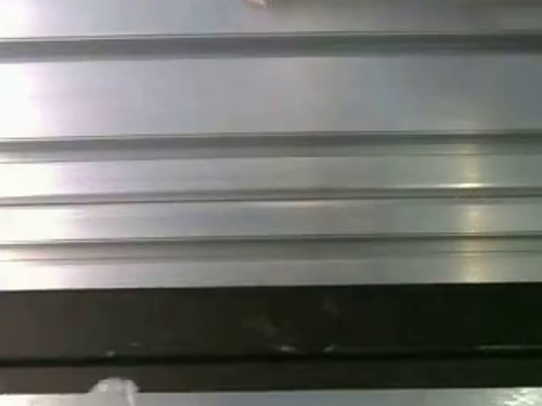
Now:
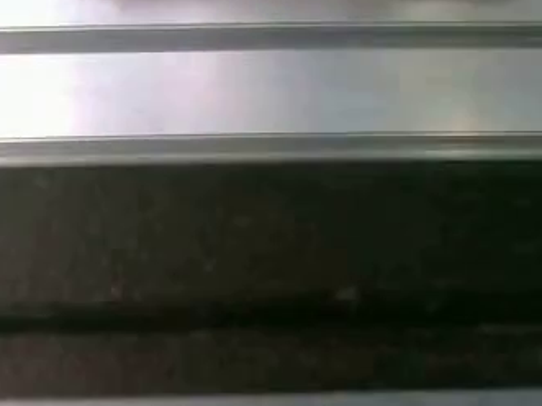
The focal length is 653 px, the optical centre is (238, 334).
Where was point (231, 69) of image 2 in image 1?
[368, 73]
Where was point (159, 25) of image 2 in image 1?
[306, 33]
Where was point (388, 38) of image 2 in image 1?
[504, 45]
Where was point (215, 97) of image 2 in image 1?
[354, 98]
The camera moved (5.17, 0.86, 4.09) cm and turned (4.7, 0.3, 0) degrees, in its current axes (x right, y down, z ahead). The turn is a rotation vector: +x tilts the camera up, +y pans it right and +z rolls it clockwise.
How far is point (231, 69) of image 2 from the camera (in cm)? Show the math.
In image 1: (368, 73)
Lens distortion: small
With the camera's turn undone = (368, 73) rotated by (-4.7, -0.3, 0) degrees = (361, 134)
Disparity in x = 361 - 231 = 130 px
Pixels from centre = 361 - 238 = 123 px
Depth = (focal length * move right - pixels from centre * move ahead) / disparity = (653 * 5.17 - 123 * 4.09) / 130 = (3376.01 - 503.07) / 130 = 2872.94 / 130 = 22.1 cm
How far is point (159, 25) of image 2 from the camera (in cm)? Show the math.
In image 1: (306, 33)
Lens distortion: small
With the camera's turn undone = (306, 33) rotated by (-4.7, -0.3, 0) degrees = (300, 96)
Disparity in x = 300 - 159 = 141 px
Pixels from centre = 300 - 238 = 62 px
Depth = (focal length * move right - pixels from centre * move ahead) / disparity = (653 * 5.17 - 62 * 4.09) / 141 = (3376.01 - 253.58) / 141 = 3122.43 / 141 = 22.1 cm
